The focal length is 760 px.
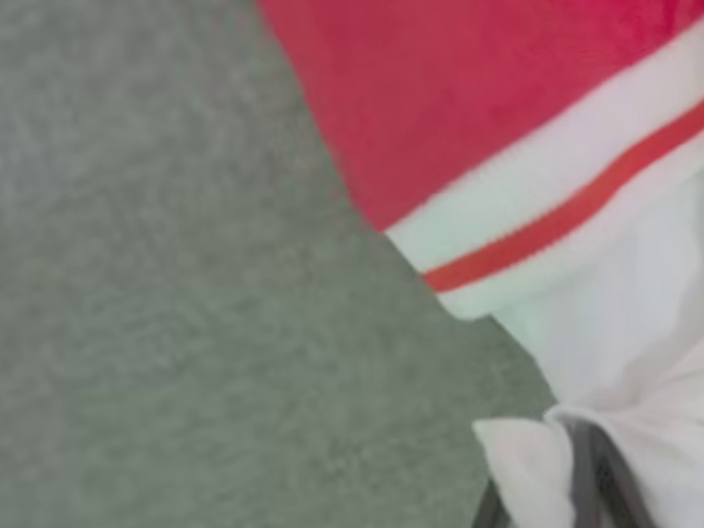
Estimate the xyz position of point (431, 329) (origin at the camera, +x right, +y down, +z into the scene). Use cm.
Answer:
(1.2, 1.0, 12.1)

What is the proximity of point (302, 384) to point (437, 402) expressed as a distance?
21 mm

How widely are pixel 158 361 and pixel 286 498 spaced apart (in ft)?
0.10

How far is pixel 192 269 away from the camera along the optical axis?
0.402 feet

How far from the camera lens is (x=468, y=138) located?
4.30 inches

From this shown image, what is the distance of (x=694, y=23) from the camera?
101 mm

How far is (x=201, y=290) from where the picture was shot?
0.12m

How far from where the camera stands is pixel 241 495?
0.422 feet

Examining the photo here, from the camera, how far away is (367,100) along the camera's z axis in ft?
0.37

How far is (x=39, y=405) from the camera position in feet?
0.42

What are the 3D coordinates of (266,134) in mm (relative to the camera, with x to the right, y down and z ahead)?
(-12, -19, 119)

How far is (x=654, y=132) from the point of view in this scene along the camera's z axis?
10.3cm

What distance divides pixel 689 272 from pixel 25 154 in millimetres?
96

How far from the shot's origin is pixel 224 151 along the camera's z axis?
11.9cm

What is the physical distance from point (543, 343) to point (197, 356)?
0.174 feet

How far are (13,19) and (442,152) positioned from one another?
0.06 meters

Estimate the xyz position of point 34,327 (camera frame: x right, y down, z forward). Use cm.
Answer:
(-4.5, 1.0, 12.6)
